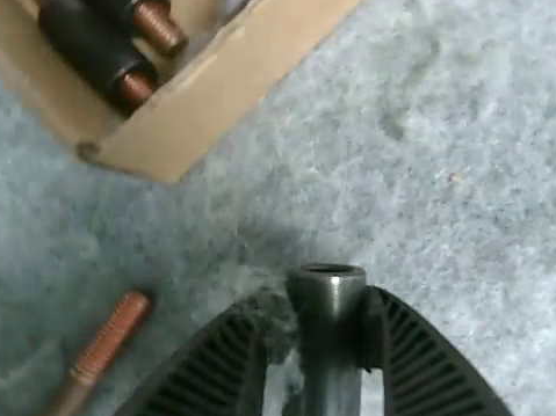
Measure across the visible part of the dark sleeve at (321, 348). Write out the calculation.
Actual size ≈ 1.5 cm
Edges: (297, 348), (365, 350)
Size in the image = sqrt((365 - 297)^2 + (350 - 348)^2) = 68 px
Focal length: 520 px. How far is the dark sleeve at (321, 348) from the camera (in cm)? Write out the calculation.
Distance from the camera = focal length * actual size / size in the image = 520 * 1.5 / 68 = 11.5 cm
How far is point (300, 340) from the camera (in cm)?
11.3
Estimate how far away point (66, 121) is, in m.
0.118
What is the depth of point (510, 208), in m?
0.155
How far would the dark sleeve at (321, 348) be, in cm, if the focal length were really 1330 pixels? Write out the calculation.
Distance from the camera = focal length * actual size / size in the image = 1330 * 1.5 / 68 = 29.3 cm
